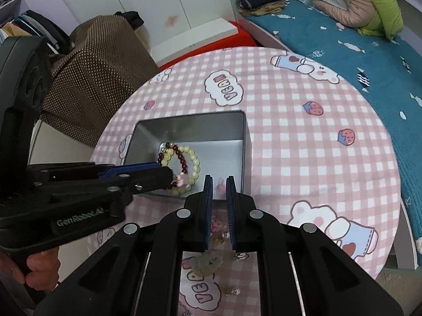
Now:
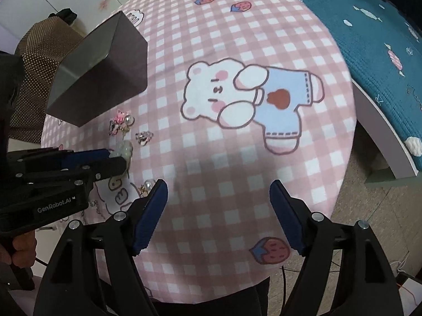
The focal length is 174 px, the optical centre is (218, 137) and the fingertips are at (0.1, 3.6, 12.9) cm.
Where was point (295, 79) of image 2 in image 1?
[363, 235]
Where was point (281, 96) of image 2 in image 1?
[350, 248]
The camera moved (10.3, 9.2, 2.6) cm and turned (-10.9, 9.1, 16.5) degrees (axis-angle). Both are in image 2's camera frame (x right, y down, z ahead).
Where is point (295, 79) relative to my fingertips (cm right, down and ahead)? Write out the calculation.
In image 1: (363, 235)
Lens distortion: too large to triangulate
Depth ~ 14.3 cm
Right of the camera ~ 7.2 cm
Down from the camera ~ -5.4 cm
From the fingertips = (right, down, depth) - fingertips = (7.2, -5.4, 14.3) - (0.1, 3.6, 12.9) = (7.1, -9.0, 1.4) cm
Between the fingers? no
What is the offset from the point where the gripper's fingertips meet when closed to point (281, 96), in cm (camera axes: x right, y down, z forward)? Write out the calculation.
In image 1: (350, 248)
Lens distortion: too large to triangulate
Depth ~ 14.2 cm
Right of the camera ~ 5.5 cm
Down from the camera ~ -3.6 cm
From the fingertips = (right, down, depth) - fingertips = (5.5, -3.6, 14.2) - (0.1, 3.6, 12.9) = (5.4, -7.2, 1.3) cm
Between the fingers? no
